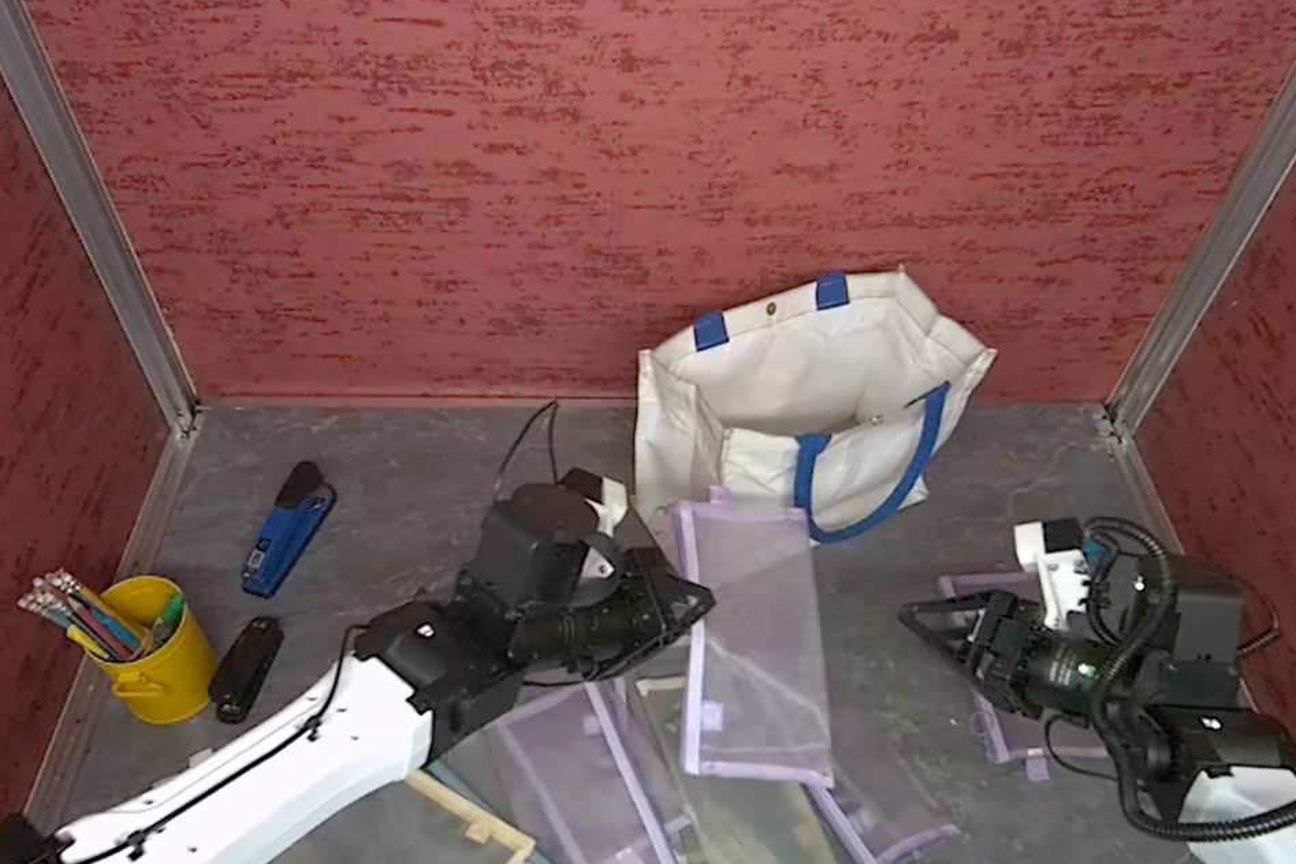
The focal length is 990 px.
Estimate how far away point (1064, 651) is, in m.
0.701
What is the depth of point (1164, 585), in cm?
62.0
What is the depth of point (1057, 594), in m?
0.735
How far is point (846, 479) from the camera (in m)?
1.001
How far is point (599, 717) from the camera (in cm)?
90.9
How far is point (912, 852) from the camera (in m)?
0.872
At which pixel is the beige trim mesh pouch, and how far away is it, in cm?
(454, 861), 84.8 cm
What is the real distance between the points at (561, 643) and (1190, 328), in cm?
91.1
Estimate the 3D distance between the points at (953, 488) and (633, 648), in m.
0.615
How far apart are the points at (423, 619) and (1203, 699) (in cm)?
49.4
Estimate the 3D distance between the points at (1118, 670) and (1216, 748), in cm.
8.2
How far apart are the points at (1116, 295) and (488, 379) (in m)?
0.746
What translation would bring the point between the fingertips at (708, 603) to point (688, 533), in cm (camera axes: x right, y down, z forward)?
-1.4, -5.3, 2.2
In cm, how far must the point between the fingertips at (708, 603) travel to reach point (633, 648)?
10.3
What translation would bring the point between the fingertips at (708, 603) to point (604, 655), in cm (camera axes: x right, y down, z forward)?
-7.9, 2.6, -8.6
